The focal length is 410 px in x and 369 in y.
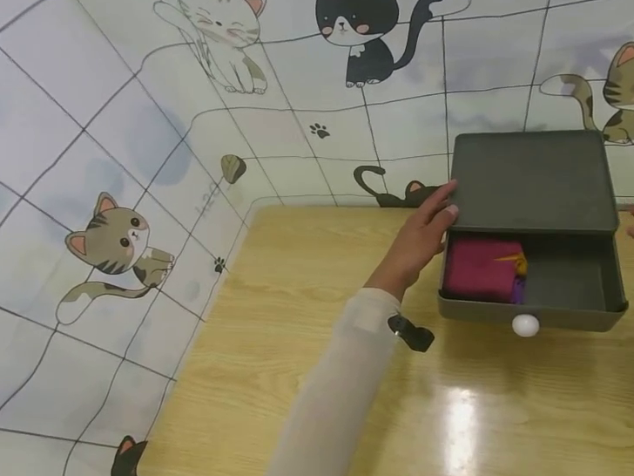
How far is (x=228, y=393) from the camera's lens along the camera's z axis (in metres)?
0.660

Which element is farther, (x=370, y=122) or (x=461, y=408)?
(x=370, y=122)

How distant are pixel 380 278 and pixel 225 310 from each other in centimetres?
38.5

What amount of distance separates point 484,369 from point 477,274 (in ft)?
0.658

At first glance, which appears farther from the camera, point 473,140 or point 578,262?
point 473,140

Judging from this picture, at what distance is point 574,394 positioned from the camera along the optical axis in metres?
0.515

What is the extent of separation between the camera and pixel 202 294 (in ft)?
2.473

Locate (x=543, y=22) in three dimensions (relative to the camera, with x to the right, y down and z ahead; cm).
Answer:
(27.2, -28.8, 48.8)

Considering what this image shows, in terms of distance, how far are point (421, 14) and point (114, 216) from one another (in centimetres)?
48.1

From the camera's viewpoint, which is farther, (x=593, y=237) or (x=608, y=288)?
(x=593, y=237)

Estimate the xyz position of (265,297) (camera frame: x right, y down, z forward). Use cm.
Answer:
(-9.4, 12.4, 78.2)

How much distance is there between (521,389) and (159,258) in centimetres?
57.0

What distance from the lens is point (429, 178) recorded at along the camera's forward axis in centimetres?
74.7

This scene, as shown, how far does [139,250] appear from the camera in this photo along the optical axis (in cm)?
62.4

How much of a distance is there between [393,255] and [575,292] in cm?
22.5

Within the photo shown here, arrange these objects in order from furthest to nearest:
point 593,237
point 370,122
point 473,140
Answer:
point 370,122 > point 473,140 > point 593,237

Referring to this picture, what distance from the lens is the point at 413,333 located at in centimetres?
47.4

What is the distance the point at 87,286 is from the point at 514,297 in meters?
0.524

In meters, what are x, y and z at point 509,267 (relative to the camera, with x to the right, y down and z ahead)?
(0.228, 0.038, 0.468)

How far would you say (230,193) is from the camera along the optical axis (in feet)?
2.664

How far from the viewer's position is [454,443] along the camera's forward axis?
1.706 feet

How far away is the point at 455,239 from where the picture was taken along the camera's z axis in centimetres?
52.7

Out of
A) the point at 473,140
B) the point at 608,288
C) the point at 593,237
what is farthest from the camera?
the point at 473,140
